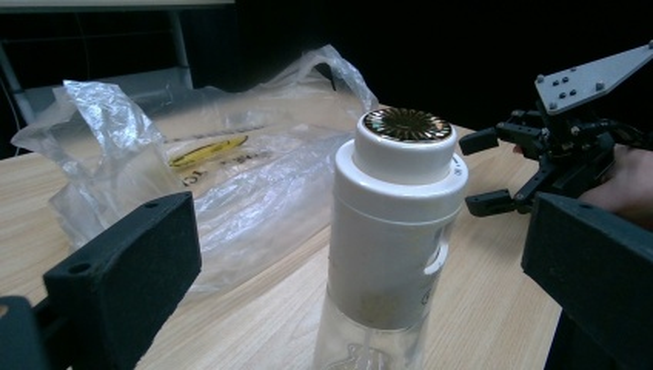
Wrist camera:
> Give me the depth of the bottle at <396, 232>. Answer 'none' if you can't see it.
The bottle at <396, 232> lies at roughly 0.105 m from the camera.
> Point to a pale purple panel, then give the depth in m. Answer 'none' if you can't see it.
none
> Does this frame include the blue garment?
No.
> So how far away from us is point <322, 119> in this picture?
In camera coordinates, point <322, 119> has a depth of 0.515 m.
